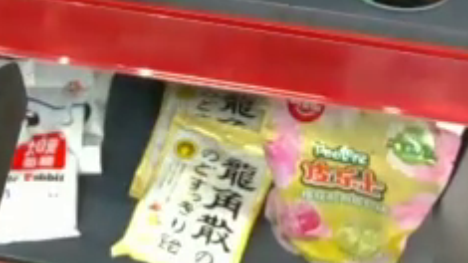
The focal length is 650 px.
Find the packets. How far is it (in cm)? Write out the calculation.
Pixel: (226, 182)
Edges: (150, 185), (251, 222)
Span in pixels = √((251 − 150)² + (222 − 185)²) = 108 px
True span ≈ 11.7 cm
Distance from the camera = focal length × true span ÷ span in pixels = 650 × 11.7 ÷ 108 = 70.4 cm
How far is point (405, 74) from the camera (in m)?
0.33
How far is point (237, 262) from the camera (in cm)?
68.1
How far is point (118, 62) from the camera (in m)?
0.35
